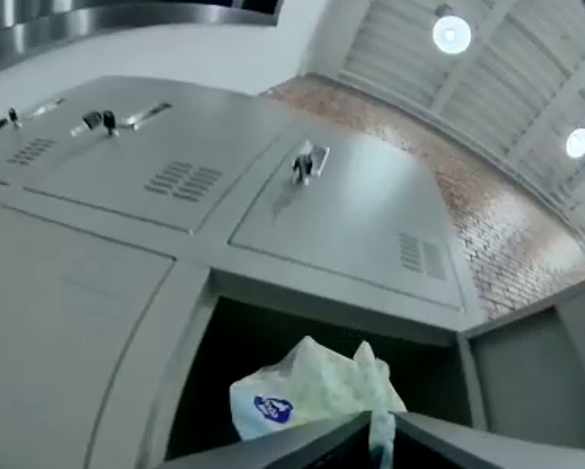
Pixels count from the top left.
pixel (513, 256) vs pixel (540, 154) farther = Pixel (540, 154)
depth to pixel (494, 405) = 12 centimetres
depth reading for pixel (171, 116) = 38 centimetres
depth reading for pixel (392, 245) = 26 centimetres
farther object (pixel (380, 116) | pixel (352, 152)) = Pixel (380, 116)
